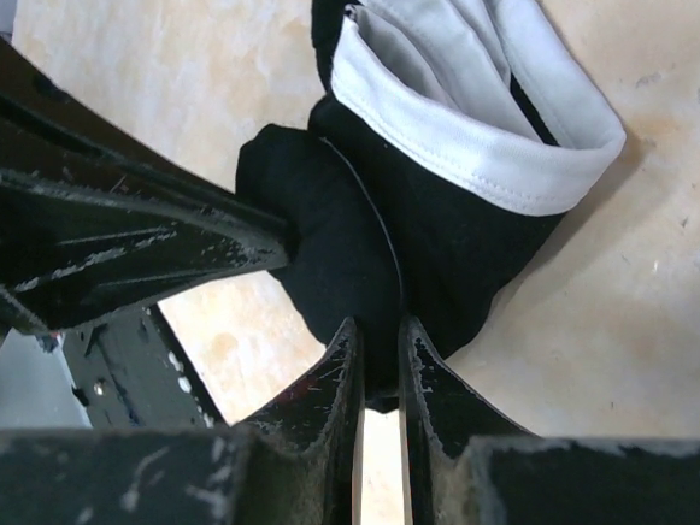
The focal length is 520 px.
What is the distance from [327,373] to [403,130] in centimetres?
6.6

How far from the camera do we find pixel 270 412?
0.084 meters

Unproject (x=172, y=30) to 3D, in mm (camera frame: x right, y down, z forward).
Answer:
(-100, -132, 305)

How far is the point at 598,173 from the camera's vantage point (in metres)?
0.122

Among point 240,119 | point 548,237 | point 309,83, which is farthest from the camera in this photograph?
point 240,119

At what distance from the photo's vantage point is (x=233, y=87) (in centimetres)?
26.0

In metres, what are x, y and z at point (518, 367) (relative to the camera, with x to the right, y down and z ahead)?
(0.050, 0.031, 0.151)

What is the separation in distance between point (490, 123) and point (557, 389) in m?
0.077

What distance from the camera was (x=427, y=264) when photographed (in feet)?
0.484

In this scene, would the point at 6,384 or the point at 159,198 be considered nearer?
the point at 159,198

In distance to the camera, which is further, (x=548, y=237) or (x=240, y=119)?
(x=240, y=119)

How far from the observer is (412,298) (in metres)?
0.149

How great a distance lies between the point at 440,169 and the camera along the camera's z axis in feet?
0.427

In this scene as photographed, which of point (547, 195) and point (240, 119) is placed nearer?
point (547, 195)

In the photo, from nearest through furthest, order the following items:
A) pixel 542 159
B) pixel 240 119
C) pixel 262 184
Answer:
1. pixel 542 159
2. pixel 262 184
3. pixel 240 119

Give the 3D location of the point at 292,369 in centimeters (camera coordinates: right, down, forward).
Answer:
(-2.4, 4.6, 22.9)

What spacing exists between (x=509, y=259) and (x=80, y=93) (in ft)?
1.274

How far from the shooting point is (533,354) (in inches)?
5.81

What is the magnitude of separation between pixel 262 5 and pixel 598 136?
0.177 metres

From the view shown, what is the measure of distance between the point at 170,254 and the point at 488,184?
0.334 ft

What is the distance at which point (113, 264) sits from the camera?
0.170 metres

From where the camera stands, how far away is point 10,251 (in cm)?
15.7

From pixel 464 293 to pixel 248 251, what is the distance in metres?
0.070
